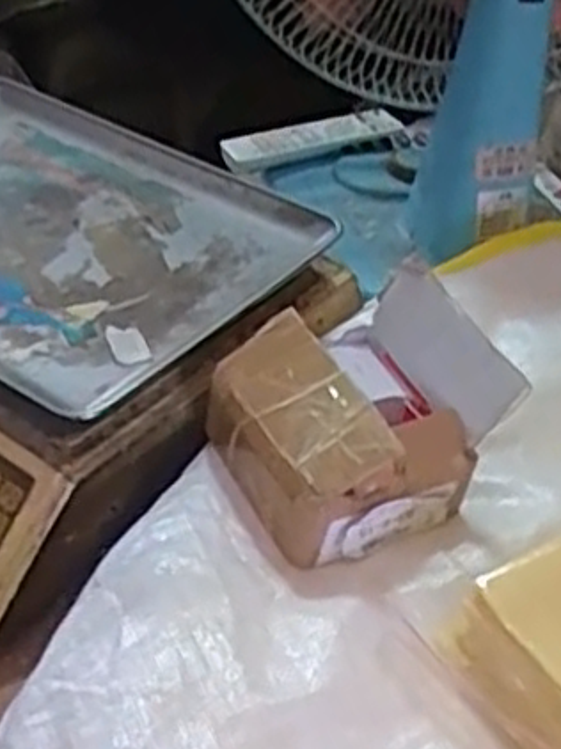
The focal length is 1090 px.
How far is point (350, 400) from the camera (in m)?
0.504
